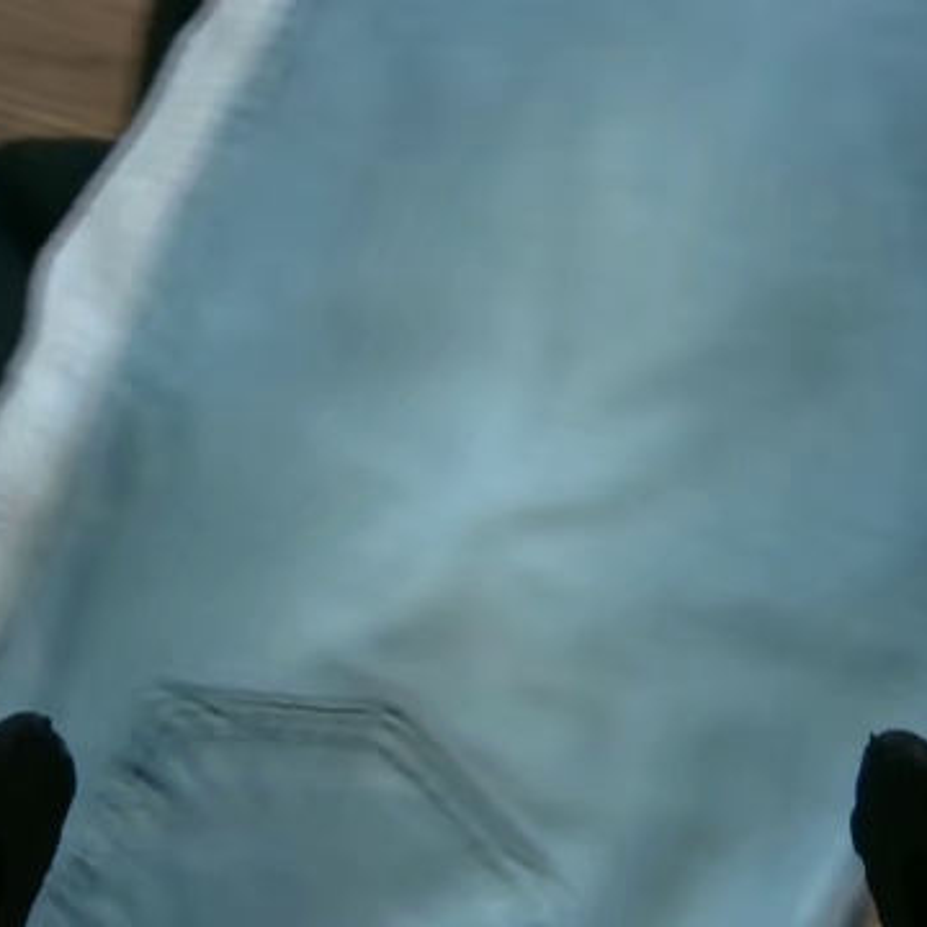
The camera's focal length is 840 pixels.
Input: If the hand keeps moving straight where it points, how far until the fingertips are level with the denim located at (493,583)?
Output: Approx. 125 mm
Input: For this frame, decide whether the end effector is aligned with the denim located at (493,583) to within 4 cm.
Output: No
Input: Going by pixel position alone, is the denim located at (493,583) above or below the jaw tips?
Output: Above
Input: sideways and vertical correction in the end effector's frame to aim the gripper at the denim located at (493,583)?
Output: Right: 9 mm and down: 61 mm
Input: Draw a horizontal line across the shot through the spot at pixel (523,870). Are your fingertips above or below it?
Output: Above
